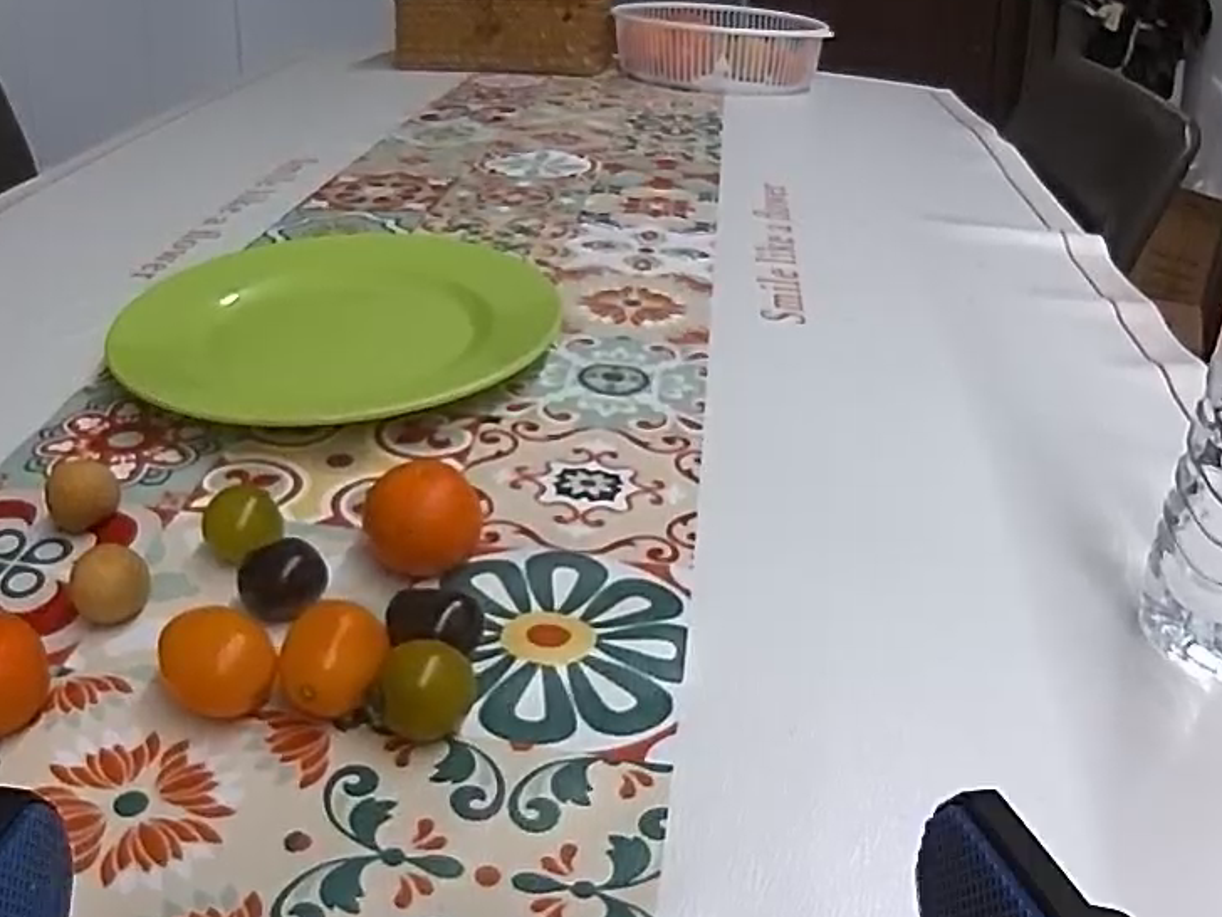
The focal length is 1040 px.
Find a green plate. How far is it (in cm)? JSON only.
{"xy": [344, 326], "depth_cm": 50.9}
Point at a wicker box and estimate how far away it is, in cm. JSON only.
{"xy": [447, 24], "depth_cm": 115.2}
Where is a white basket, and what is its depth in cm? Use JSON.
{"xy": [680, 46], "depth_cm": 107.7}
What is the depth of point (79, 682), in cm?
30.2
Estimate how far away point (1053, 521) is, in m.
0.374
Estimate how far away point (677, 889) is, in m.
0.240
